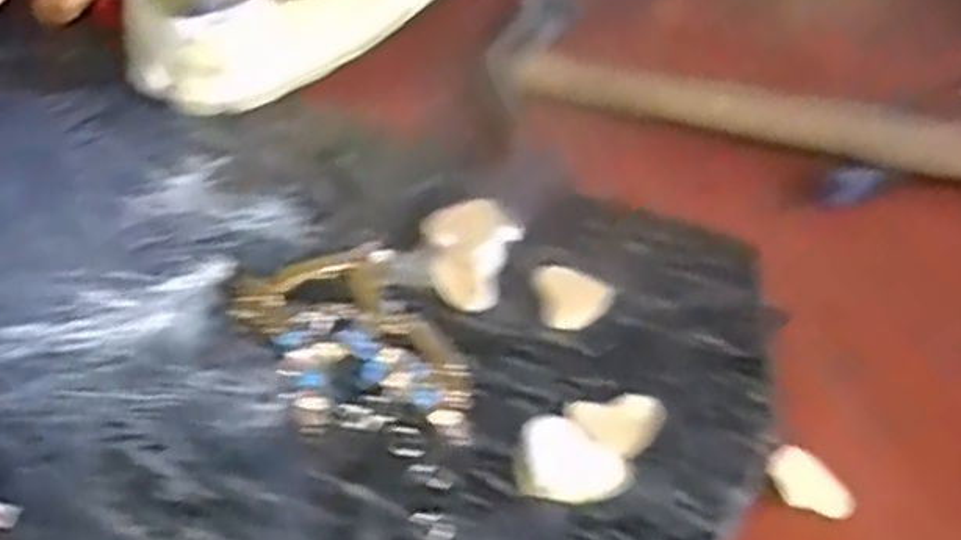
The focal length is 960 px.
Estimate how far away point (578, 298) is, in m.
0.350
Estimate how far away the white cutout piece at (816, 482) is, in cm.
30.3
